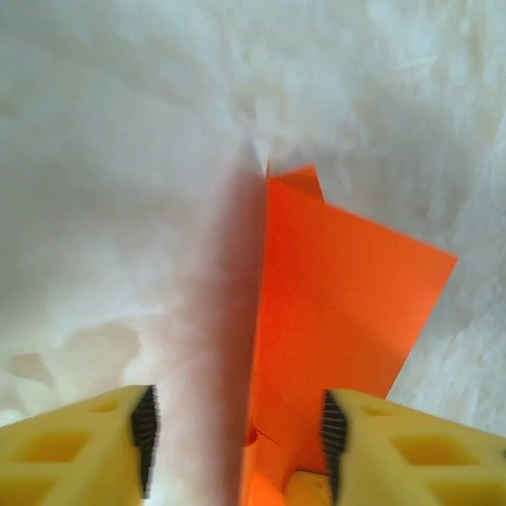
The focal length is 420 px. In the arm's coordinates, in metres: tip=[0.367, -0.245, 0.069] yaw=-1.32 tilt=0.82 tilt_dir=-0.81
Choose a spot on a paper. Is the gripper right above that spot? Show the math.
Paper: pixel (352, 289)
Going straight down, the gripper lands at: (124, 350)
Error right in the picture ≈ 0.068 m
Error up in the picture ≈ 0.018 m
Picture right, in the arm's axes = (cos(yaw), sin(yaw)) = (cos(-1.32), sin(-1.32)) = (0.248, -0.969)
Picture up, in the arm's axes = (-sin(yaw), cos(yaw)) = (0.969, 0.248)
Move = error right × picture right + error up × picture up = 0.068 × (0.248, -0.969) + 0.018 × (0.969, 0.248) = (0.034, -0.061) m
Goal = tip + move = (0.367, -0.245) + (0.034, -0.061) = (0.401, -0.306) m
Distance to move = √(0.034² + (-0.061)²) = 0.070 m
Lined up (within 0.02 m)? 0.070 ≥ 0.02, so no
